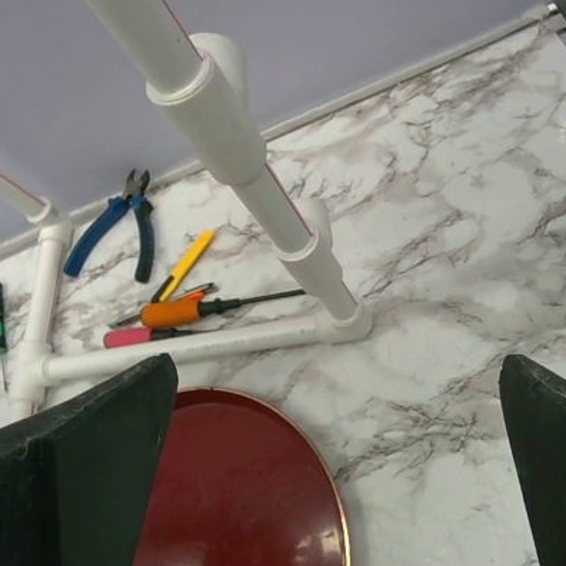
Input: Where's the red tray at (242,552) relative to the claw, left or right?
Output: left
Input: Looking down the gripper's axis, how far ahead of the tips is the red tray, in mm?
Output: 60mm
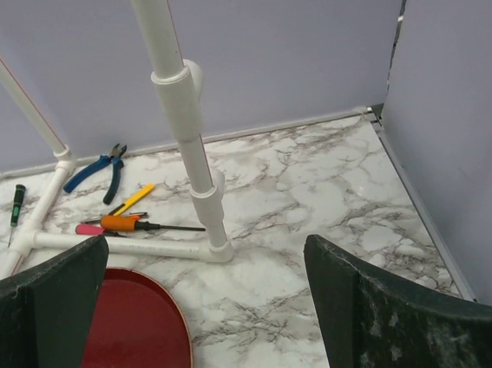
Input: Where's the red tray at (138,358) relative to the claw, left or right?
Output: left
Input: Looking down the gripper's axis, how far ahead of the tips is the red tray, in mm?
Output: 50mm
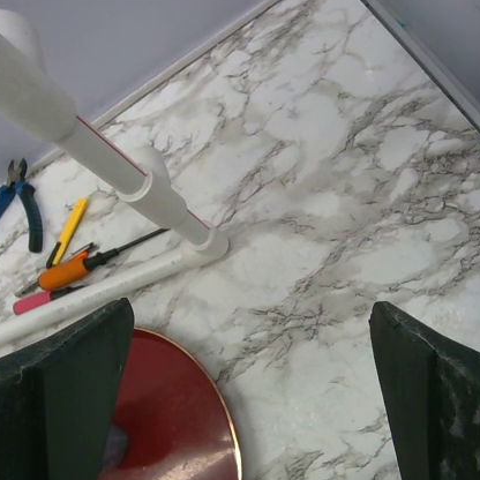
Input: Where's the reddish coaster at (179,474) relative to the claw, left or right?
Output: left
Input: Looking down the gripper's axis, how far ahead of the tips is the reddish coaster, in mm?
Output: 41mm
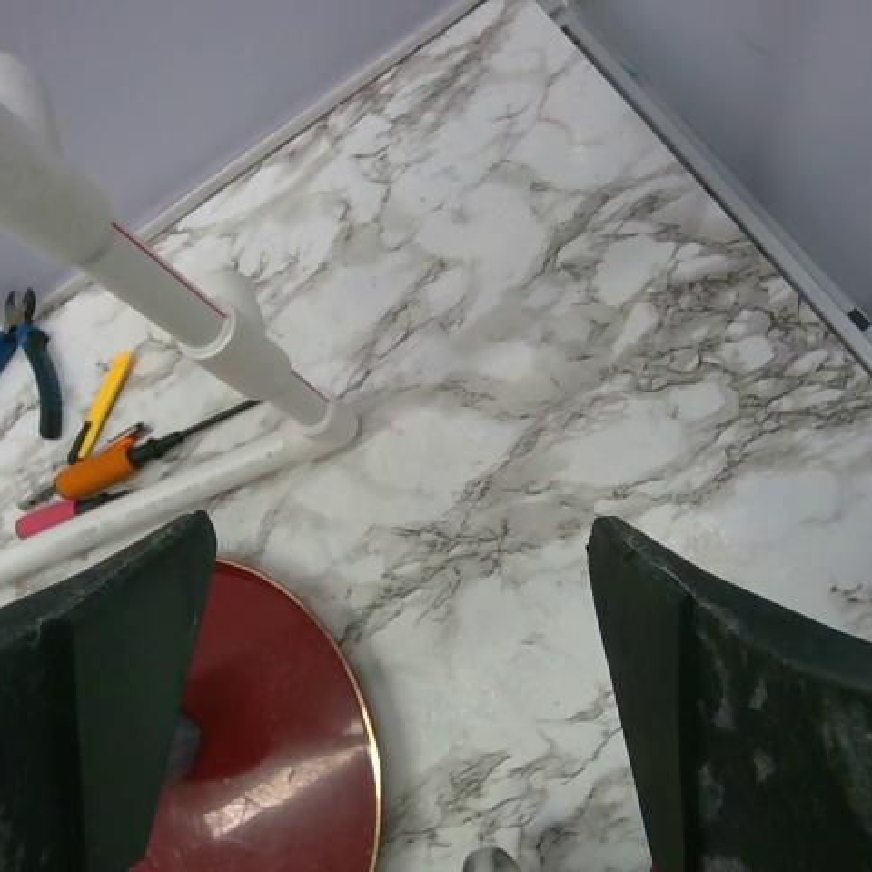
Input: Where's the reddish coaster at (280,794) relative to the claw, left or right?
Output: left
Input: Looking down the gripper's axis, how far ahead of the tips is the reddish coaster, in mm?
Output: 38mm
